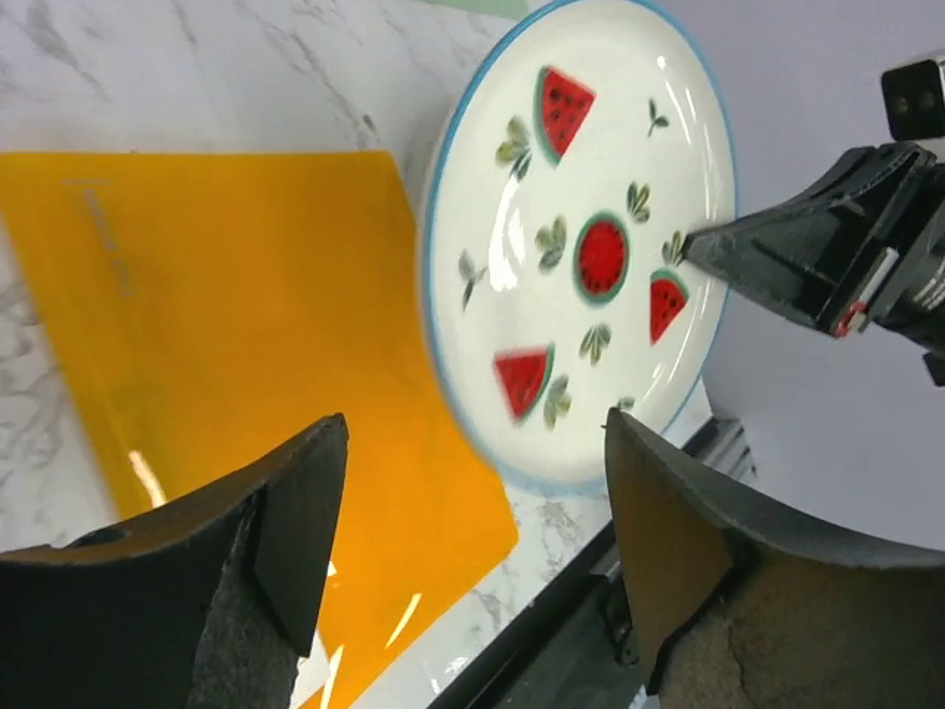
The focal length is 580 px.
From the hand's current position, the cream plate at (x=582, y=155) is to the right.
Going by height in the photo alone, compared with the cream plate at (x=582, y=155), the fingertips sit lower.
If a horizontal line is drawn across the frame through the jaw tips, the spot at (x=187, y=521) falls below it.
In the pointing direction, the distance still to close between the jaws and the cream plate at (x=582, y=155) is 5.2 in.
